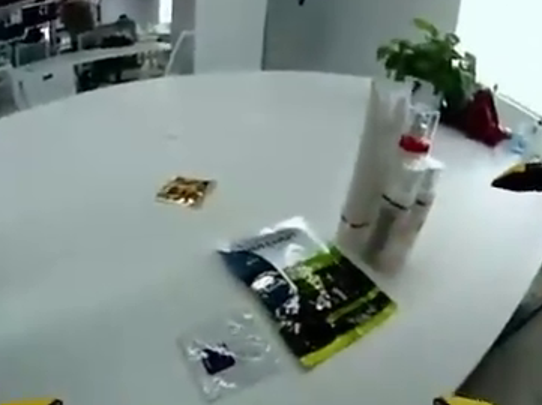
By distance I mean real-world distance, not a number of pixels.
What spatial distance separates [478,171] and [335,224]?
0.53 meters

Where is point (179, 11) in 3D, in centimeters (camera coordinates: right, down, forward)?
(-83.0, -193.2, 263.8)

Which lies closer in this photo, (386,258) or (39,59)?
(386,258)

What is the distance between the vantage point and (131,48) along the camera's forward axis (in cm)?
223.2

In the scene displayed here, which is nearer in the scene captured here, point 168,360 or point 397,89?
point 168,360

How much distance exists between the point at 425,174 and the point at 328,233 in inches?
5.40

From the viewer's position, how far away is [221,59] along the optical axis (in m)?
2.86

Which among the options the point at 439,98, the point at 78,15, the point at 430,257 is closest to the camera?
the point at 430,257

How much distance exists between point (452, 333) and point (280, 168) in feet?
1.11

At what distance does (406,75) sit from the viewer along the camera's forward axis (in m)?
0.97

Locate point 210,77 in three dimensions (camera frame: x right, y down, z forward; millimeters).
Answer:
(-208, -466, 1090)

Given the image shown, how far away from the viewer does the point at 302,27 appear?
124.17 inches

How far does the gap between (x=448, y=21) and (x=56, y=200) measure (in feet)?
9.28

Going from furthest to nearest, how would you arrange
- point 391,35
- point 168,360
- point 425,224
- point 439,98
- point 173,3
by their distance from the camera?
point 173,3 > point 391,35 > point 439,98 > point 425,224 > point 168,360

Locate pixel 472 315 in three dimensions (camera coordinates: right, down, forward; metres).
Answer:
(0.226, 0.112, 0.283)

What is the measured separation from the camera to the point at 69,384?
17.7cm

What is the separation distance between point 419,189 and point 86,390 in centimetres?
34.1

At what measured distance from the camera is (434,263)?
34.9cm

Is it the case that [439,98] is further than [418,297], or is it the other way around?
[439,98]

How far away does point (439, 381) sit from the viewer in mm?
216

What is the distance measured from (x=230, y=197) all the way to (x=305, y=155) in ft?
0.63

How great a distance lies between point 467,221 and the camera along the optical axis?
45.0 centimetres

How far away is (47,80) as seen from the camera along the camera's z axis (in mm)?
1710
